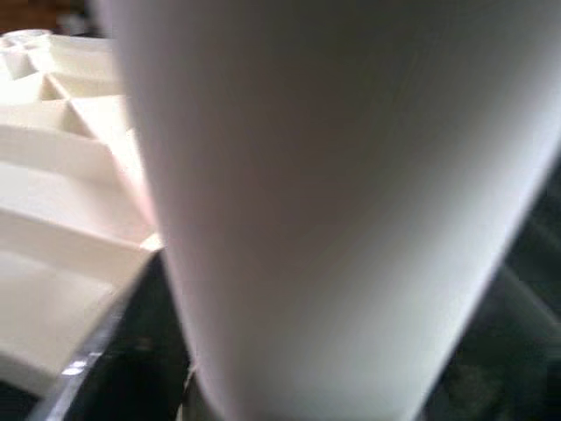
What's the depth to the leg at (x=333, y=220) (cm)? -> 4.9 centimetres, roughly.
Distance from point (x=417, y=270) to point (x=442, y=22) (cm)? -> The distance is about 3.4 centimetres.
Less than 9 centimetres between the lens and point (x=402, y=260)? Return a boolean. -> true
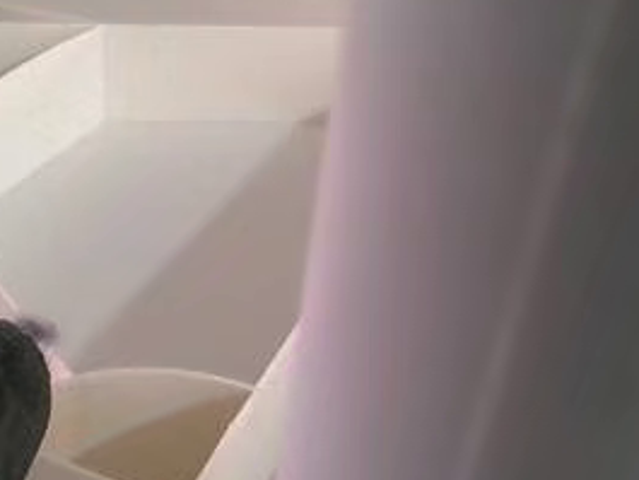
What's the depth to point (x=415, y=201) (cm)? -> 5.5 centimetres, roughly.
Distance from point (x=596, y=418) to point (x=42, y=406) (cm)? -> The distance is about 6.0 centimetres.
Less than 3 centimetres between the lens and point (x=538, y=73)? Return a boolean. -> false
